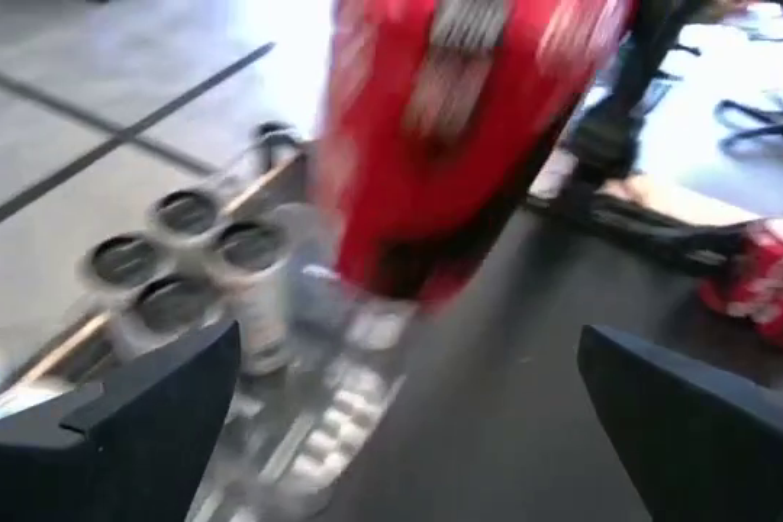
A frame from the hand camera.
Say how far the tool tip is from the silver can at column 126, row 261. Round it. 0.31 m
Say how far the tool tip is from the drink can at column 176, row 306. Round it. 0.26 m
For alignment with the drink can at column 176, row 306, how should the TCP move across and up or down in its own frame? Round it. 0.14 m left and 0.08 m down
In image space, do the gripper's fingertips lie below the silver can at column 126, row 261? yes
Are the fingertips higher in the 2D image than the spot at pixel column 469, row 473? yes
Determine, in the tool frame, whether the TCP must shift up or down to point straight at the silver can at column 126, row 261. down
